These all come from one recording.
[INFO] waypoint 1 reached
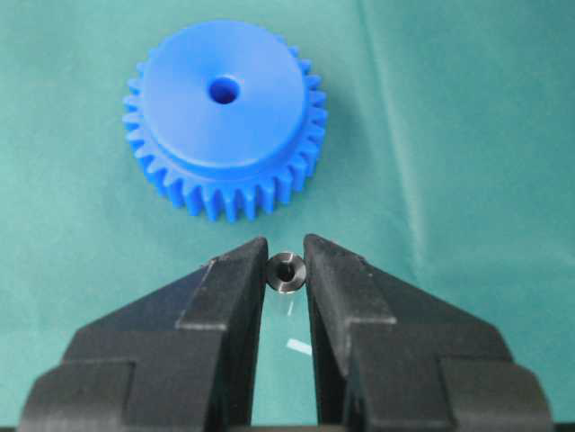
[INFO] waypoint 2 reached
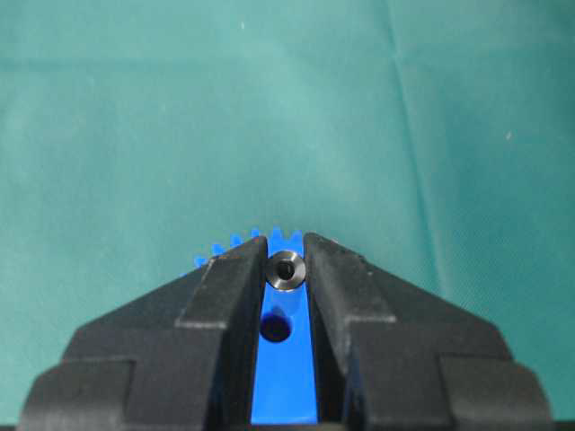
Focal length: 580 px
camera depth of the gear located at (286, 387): 20.8 centimeters
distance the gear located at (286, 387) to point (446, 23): 17.7 centimeters
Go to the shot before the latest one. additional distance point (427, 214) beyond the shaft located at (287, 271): 6.5 centimeters
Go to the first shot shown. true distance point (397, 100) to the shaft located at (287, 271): 11.0 centimeters
